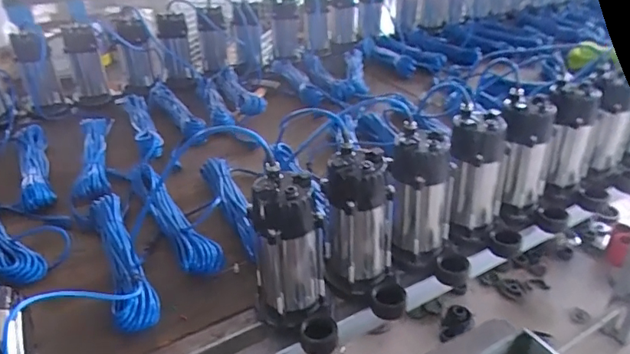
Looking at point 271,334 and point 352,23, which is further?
point 352,23

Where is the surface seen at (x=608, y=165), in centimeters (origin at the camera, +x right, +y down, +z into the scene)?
(61.5, -2.5, 102.5)

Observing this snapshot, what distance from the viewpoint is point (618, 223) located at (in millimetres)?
2060

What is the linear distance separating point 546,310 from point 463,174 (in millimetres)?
1161

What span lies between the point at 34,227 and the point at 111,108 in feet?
1.737

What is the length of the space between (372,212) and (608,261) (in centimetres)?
150.8

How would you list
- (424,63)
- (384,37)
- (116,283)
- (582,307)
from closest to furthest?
(116,283) → (424,63) → (582,307) → (384,37)

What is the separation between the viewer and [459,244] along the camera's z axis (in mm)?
870

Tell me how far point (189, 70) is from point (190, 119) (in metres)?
0.253

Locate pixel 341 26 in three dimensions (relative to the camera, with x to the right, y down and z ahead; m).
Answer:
(0.094, -0.535, 1.735)

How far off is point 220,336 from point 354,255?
0.238 m

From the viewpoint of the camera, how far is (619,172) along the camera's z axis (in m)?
1.011

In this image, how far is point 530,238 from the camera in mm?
931

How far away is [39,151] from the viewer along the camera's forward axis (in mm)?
1158

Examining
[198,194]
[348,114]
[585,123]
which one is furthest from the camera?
[348,114]

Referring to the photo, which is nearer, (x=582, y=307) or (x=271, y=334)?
(x=271, y=334)

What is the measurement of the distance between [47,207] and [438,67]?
1.200 meters

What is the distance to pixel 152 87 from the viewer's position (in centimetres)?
139.8

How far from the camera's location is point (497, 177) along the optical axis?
2.813 feet

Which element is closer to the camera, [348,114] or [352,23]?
[348,114]

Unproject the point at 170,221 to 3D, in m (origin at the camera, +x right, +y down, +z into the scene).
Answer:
(-0.263, 0.082, 0.889)

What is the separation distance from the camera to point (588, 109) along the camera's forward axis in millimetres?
919

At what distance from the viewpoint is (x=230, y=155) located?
1.218m
